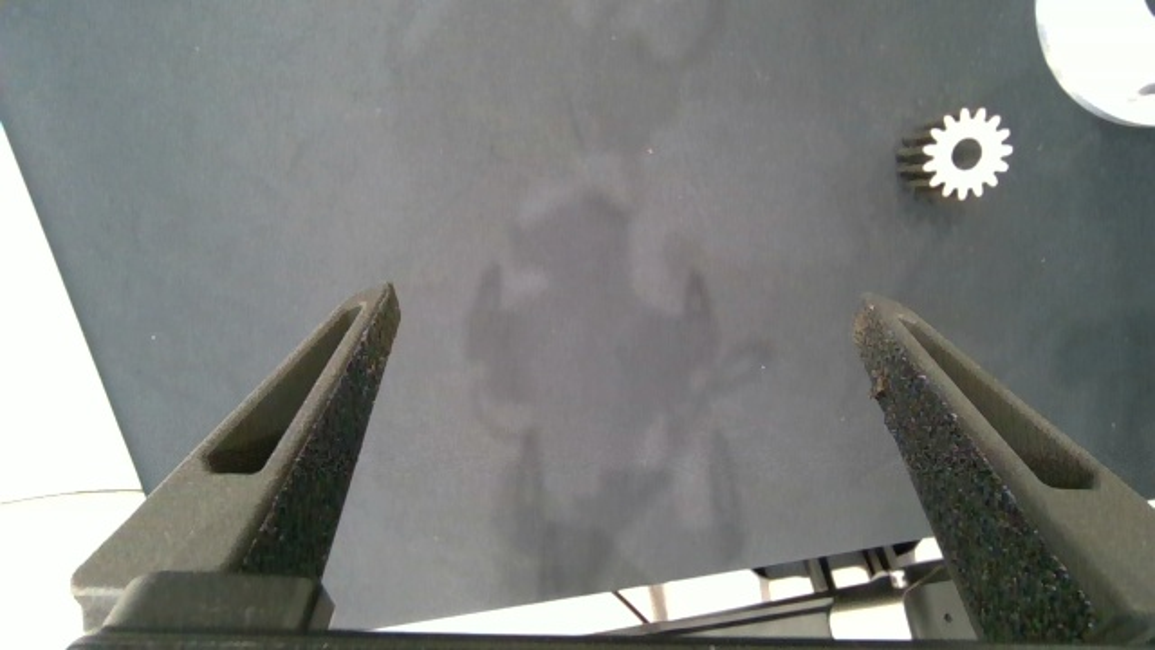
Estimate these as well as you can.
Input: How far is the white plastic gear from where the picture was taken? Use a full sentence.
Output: From the viewpoint of this photo, the white plastic gear is 27.9 cm away.
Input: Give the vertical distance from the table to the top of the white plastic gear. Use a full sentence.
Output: The top of the white plastic gear is 2.6 cm above the table.
